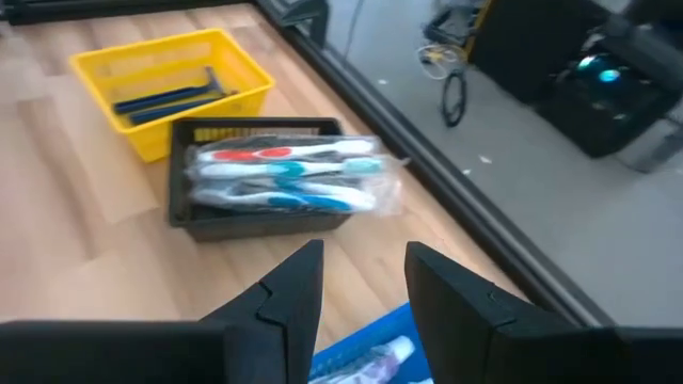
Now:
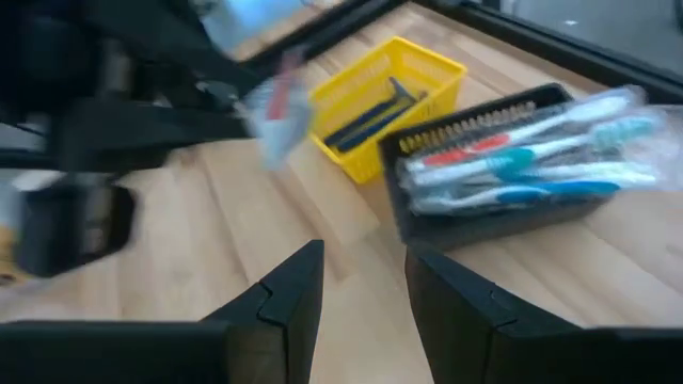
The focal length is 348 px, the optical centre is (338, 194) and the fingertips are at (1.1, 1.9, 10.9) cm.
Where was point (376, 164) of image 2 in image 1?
[165, 146]
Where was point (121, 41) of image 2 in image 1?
out of view
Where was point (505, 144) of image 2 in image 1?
[286, 156]
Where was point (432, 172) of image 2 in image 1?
[219, 166]
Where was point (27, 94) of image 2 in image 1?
out of view
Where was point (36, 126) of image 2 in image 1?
out of view
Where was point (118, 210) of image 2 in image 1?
out of view
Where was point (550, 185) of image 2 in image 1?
[308, 197]
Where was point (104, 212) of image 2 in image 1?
out of view
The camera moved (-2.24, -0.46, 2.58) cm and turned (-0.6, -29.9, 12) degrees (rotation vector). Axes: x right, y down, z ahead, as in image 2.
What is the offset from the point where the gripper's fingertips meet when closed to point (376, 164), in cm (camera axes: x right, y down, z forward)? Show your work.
In image 1: (165, 146)
Lens distortion: small
With the camera's turn undone = (165, 146) rotated by (0.6, 29.9, -12) degrees = (352, 163)
Parallax in x = 352 − 376 = -24 px
Pixels from centre = 352 − 338 = 14 px
Depth = (focal length × move right − pixels from centre × move ahead) / parallax = (348 × (-2.24) − 14 × 2.58) / (-24) = (-779.52 − 36.12) / (-24) = -815.64 / (-24) = 34.0 cm
Right of the camera = (x − centre x) × depth / focal length = (376 − 338) × 34.0 / 348 = 3.7 cm
Down from the camera = (y − centre y) × depth / focal length = (164 − 194) × 34.0 / 348 = -2.9 cm
Offset = (right, down, depth) − fingertips = (3.7, -2.9, 34.0) − (1.1, 1.9, 10.9) = (2.6, -4.8, 23.1) cm
Is that point where the fingertips would close? no
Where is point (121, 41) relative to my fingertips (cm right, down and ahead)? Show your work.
In image 1: out of view, so can't triangulate
Depth by eye ≈ 12.9 cm
Right of the camera ≈ -8.2 cm
Down from the camera ≈ -5.8 cm
Offset = (right, down, depth) − fingertips = (-8.2, -5.8, 12.9) − (1.1, 1.9, 10.9) = (-9.3, -7.7, 2.0) cm
Is that point where the fingertips would close? no
